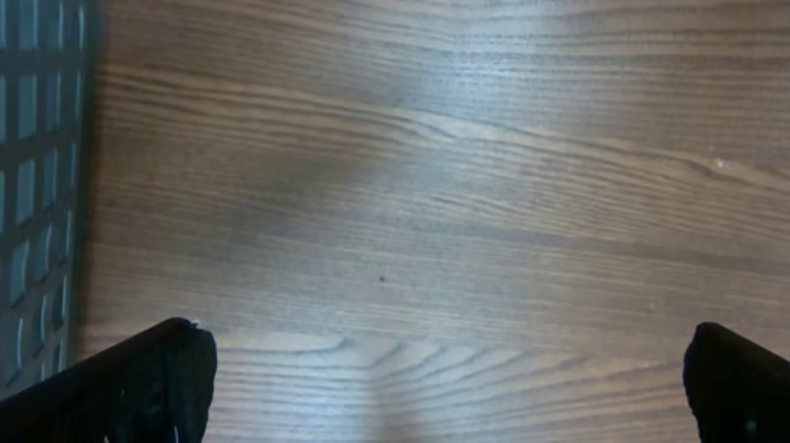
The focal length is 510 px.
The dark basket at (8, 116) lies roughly 21 centimeters from the fingertips.
